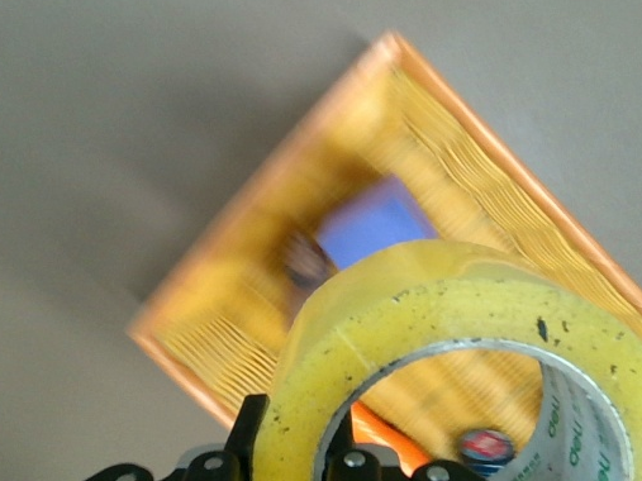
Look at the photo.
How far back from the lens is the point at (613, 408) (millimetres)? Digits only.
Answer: 112
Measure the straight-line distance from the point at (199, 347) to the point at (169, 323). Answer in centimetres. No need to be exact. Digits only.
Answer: 3
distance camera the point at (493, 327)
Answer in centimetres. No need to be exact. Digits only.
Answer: 11
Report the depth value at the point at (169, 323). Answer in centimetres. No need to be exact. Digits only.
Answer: 37
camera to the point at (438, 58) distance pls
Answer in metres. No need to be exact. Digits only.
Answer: 0.36
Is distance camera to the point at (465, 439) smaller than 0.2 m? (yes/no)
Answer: No.
